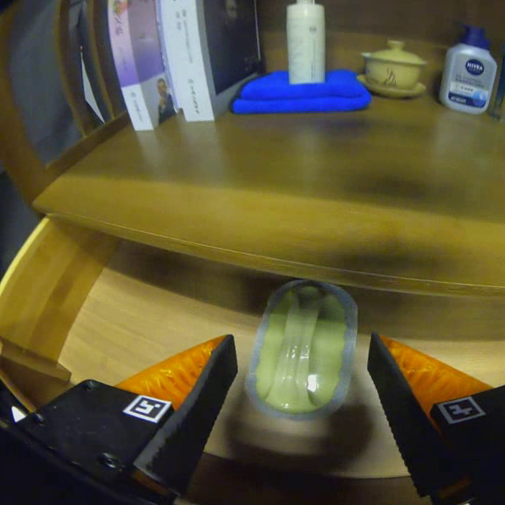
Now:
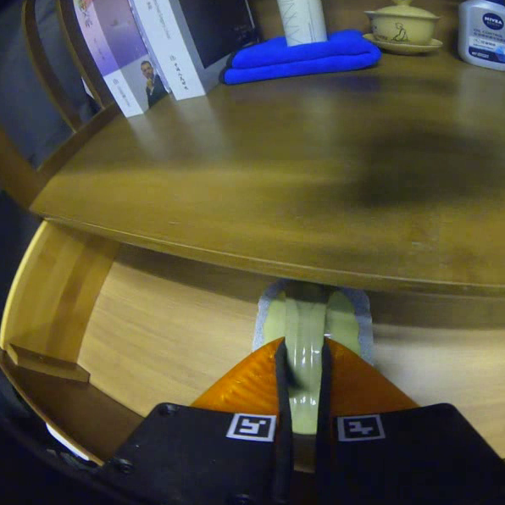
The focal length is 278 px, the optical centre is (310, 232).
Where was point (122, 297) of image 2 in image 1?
[111, 301]
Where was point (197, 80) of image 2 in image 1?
[209, 106]
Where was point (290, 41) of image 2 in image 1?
[292, 78]
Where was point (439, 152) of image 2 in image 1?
[411, 184]
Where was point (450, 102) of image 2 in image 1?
[426, 143]
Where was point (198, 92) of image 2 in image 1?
[208, 117]
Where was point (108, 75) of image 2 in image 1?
[127, 87]
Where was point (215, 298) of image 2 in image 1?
[202, 307]
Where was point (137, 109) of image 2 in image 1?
[148, 125]
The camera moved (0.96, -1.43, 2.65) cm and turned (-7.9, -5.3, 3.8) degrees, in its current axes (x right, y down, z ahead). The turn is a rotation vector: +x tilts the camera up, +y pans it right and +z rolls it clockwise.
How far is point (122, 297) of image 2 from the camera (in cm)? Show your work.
Match in image 1: (111, 301)
Lens distortion: too large to triangulate
Depth ~ 23.3 cm
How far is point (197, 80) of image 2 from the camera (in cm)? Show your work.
Match in image 1: (209, 106)
Lens distortion: too large to triangulate
Depth ~ 19.4 cm
